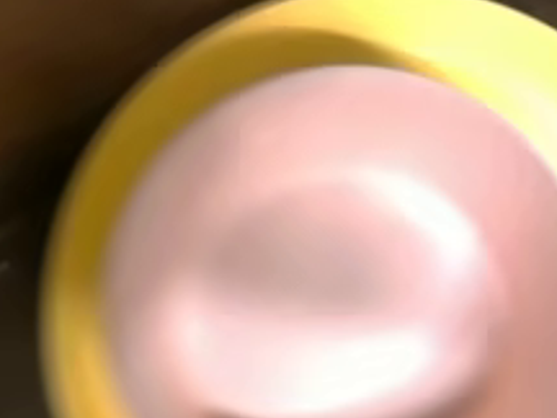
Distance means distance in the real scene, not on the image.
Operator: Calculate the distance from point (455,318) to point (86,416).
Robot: About 10.8 centimeters
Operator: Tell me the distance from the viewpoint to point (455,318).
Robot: About 24.2 centimeters
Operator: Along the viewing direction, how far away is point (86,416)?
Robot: About 22.3 centimeters
